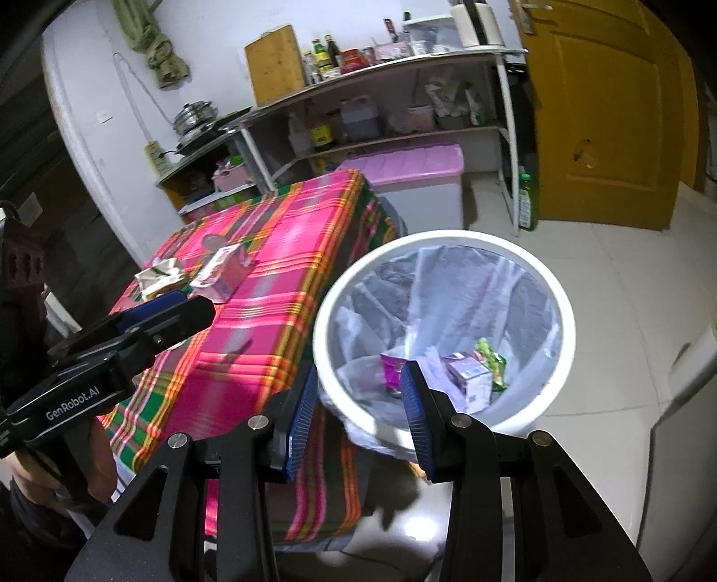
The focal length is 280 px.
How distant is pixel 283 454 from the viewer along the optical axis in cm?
6.7

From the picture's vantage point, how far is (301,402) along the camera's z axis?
91 mm

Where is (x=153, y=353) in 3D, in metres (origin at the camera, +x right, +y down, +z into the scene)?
(-0.096, 0.024, 0.102)

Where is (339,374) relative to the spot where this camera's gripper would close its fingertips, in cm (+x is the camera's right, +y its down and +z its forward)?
(-1.6, 2.7, 10.3)

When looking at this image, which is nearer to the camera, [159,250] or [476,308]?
[476,308]

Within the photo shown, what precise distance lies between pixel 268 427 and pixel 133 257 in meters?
1.73

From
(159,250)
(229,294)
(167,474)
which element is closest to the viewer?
(167,474)

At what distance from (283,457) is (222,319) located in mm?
256

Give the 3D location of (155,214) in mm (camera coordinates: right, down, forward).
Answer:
(-1158, -500, 1220)

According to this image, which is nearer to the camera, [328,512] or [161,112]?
[328,512]

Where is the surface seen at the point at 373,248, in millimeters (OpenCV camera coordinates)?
(29, -94, 487)

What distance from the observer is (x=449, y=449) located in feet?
0.22

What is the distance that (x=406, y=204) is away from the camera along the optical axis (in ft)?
3.11

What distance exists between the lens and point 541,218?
0.95 m

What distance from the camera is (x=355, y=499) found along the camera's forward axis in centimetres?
24.5

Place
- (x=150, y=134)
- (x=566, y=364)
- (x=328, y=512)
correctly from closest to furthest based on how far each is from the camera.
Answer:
(x=566, y=364) → (x=328, y=512) → (x=150, y=134)

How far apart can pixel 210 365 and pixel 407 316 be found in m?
0.26

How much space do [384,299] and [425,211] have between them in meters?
0.73

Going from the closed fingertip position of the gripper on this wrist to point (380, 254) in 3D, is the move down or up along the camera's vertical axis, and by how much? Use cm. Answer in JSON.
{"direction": "up", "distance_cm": 9.0}

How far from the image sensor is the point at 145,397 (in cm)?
23.5

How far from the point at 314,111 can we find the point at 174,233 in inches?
34.33

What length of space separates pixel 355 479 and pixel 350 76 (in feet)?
3.47

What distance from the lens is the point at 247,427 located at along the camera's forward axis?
7.3 centimetres

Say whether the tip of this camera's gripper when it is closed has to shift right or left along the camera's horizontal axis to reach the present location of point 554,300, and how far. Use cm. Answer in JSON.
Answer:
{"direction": "right", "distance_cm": 18.2}

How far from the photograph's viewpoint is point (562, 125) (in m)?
0.64

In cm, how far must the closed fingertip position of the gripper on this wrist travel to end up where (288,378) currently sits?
11.3

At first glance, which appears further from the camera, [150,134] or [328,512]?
[150,134]
